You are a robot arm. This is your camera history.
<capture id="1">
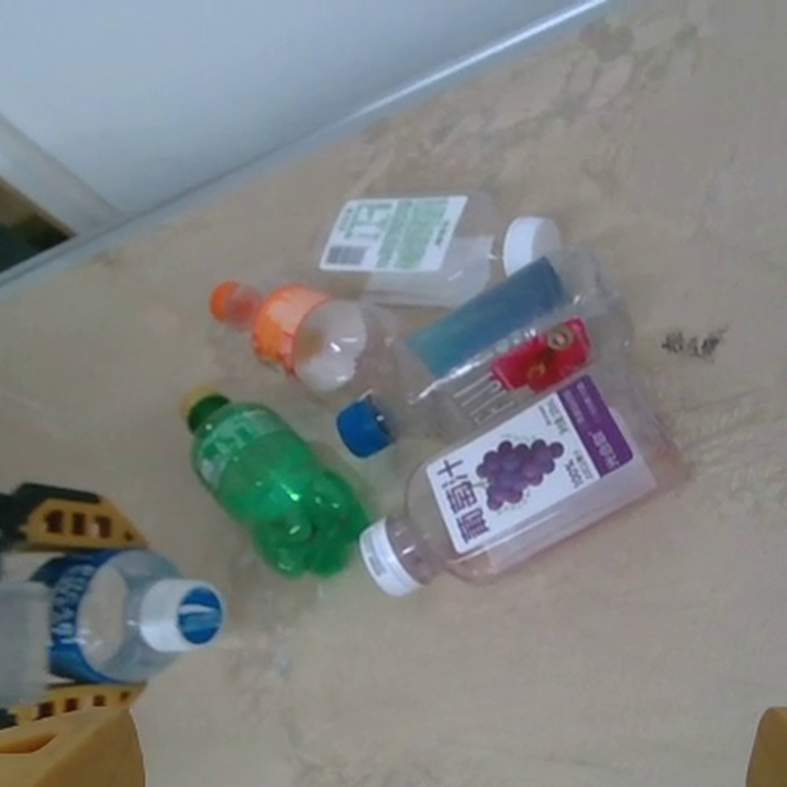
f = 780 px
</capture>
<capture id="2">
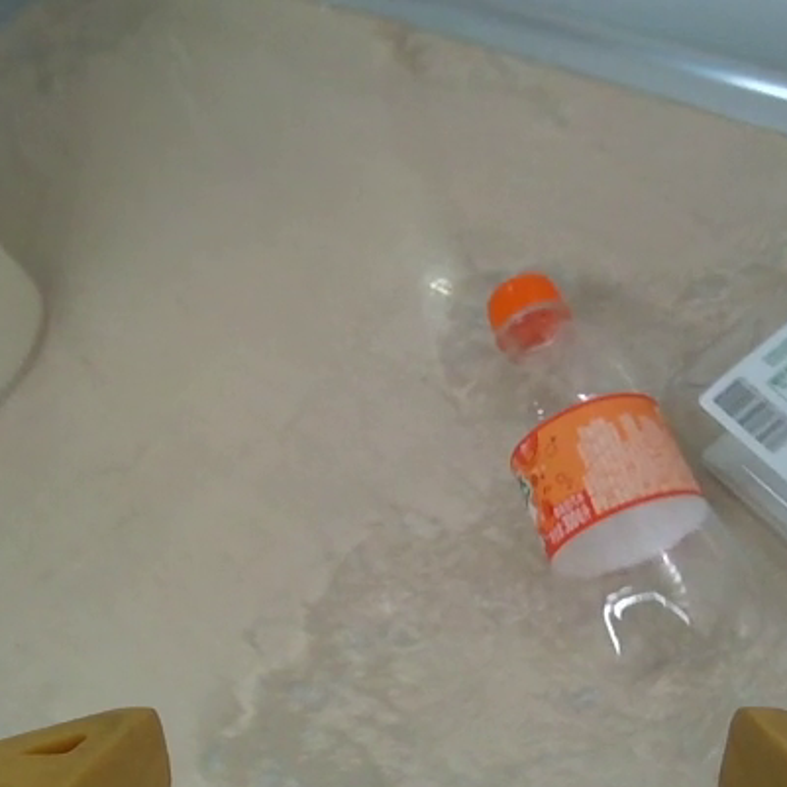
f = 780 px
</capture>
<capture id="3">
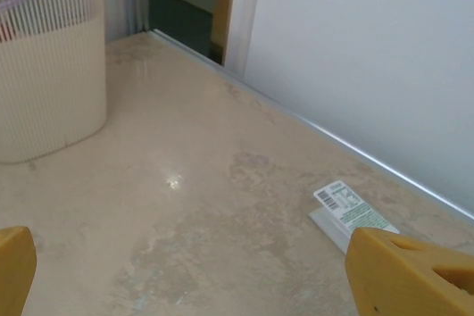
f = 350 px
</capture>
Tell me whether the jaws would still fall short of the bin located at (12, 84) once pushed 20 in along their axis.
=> no
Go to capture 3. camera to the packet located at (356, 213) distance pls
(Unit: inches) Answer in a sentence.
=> The camera is 16.9 in from the packet located at (356, 213).
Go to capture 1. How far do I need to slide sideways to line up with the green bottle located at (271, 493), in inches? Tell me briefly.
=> Looks like 3.7 in to the left.
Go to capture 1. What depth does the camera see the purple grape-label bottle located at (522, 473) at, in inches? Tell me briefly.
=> About 14.3 in.
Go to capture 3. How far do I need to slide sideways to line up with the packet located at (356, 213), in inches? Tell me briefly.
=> Just about 8.0 in to the right.
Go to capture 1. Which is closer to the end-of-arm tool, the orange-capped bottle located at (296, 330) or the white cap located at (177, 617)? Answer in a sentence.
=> My pick is the white cap.
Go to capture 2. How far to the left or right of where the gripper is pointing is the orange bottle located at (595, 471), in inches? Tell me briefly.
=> Best guess: 1.9 in to the right.
